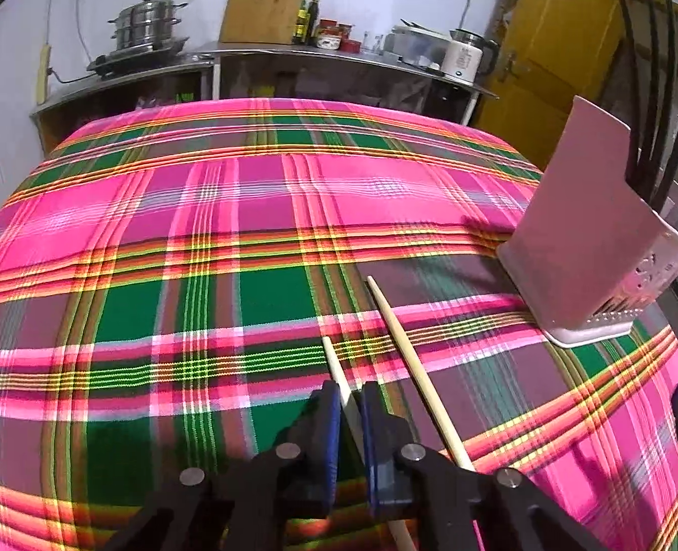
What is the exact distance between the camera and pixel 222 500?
5.6cm

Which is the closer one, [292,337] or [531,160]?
[292,337]

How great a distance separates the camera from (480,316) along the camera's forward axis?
6.62 inches

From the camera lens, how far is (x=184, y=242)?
170 mm

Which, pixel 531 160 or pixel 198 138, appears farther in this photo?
pixel 531 160

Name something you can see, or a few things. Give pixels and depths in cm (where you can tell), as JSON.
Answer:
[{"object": "plaid tablecloth", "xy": [153, 240], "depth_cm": 16.6}, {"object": "holder", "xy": [590, 255], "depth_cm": 13.9}, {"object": "yellow door", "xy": [559, 57]}, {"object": "counter", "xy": [336, 55], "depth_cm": 88.4}]

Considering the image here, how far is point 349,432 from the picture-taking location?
114 millimetres

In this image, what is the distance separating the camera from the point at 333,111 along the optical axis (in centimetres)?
39.2

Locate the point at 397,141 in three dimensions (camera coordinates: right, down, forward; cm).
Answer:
(6.6, -15.9, 33.9)

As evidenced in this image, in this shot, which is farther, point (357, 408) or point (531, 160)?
point (531, 160)

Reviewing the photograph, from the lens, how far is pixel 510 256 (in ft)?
0.70

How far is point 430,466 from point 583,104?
0.687ft

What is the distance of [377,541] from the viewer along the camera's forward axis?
0.273 feet

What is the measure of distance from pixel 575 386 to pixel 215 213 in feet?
0.84

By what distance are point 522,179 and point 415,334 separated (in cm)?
34.5

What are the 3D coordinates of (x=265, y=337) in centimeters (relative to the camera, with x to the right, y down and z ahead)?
(-3.4, 2.8, 13.8)

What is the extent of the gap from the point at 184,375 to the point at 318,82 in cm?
145.1

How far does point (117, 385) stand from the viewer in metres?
0.11
